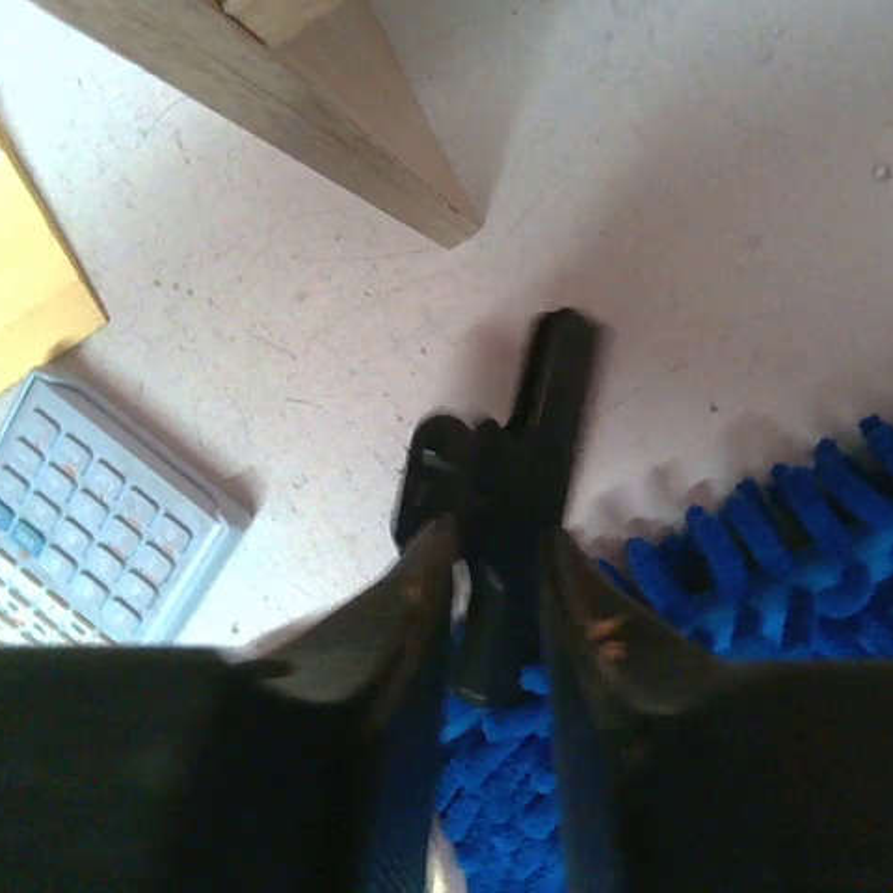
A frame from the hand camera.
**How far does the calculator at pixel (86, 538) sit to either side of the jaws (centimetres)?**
12.4 centimetres to the left.

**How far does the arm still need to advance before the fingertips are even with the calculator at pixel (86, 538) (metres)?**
0.036 metres.

